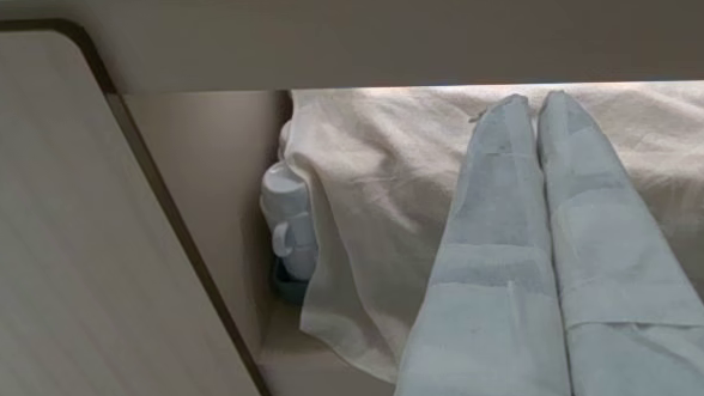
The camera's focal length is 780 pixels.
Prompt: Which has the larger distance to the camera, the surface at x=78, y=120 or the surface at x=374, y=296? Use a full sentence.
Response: Comparing the surface at x=78, y=120 with the surface at x=374, y=296, the object at greater depth is the surface at x=374, y=296.

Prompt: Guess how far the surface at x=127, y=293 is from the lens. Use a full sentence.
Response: The surface at x=127, y=293 has a depth from the camera of 80.1 centimetres.

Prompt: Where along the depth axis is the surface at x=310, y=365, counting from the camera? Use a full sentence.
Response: By my estimate, the surface at x=310, y=365 is 88.7 centimetres from the camera.

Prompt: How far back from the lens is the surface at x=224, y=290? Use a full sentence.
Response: The estimated depth of the surface at x=224, y=290 from the camera is 80.3 centimetres.

